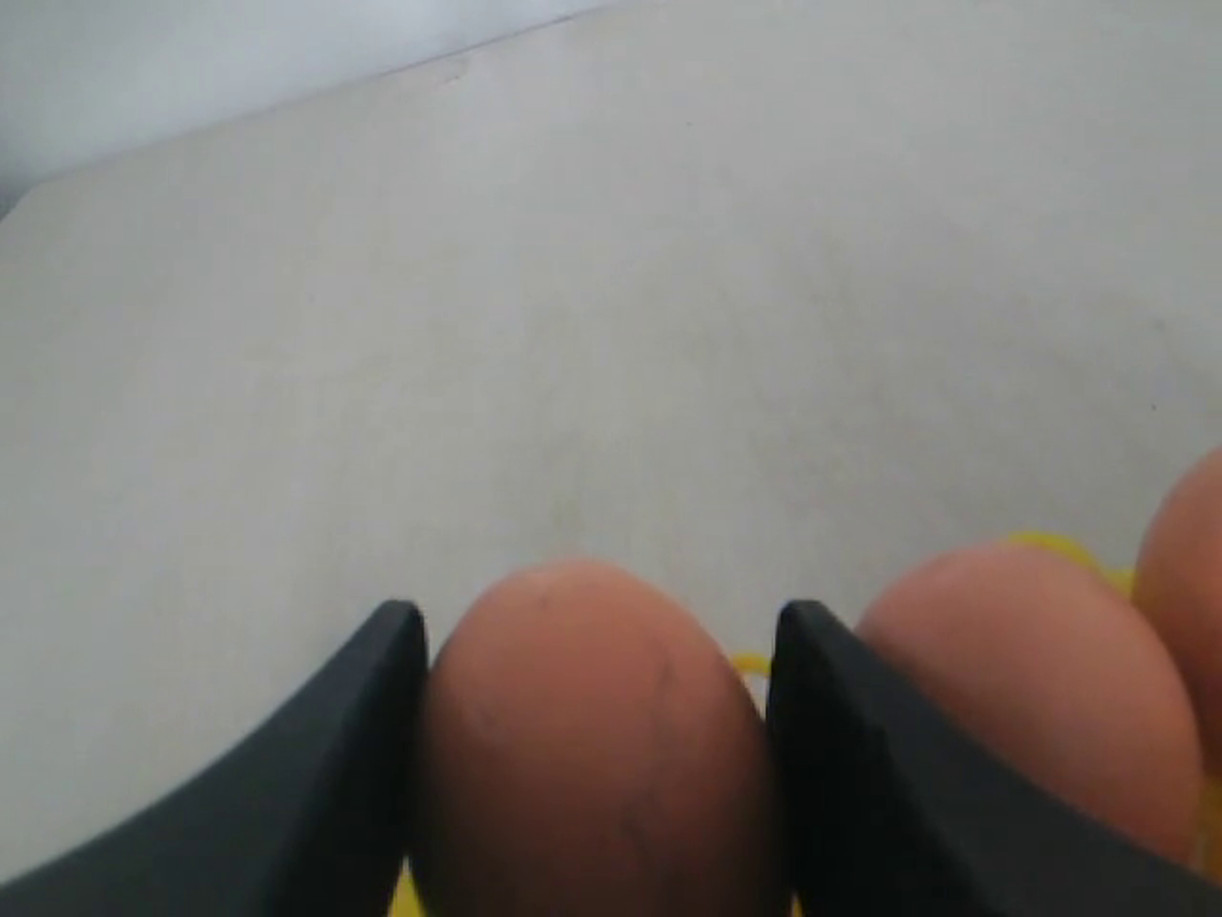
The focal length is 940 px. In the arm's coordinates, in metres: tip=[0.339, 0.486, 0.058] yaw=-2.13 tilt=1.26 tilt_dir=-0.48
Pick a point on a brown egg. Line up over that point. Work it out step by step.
Brown egg: at (596, 774)
Where the gripper would land: (603, 669)
Gap right in the image ≈ 0.004 m
Gap up in the image ≈ -0.026 m
Image right, in the arm's axes = (cos(yaw), sin(yaw)) = (cos(-2.13), sin(-2.13)) = (-0.531, -0.848)
Image up, in the arm's axes = (-sin(yaw), cos(yaw)) = (0.848, -0.531)
Move = gap right * image right + gap up * image up = 0.004 * (-0.531, -0.848) + (-0.026) * (0.848, -0.531) = (-0.024, 0.010) m
Target = tip + move = (0.339, 0.486) + (-0.024, 0.010) = (0.315, 0.496) m
Distance to move = sqrt((-0.024)^2 + 0.010^2) = 0.026 m
Lined up before moving (within 0.02 m)? 0.026 >= 0.02, so no
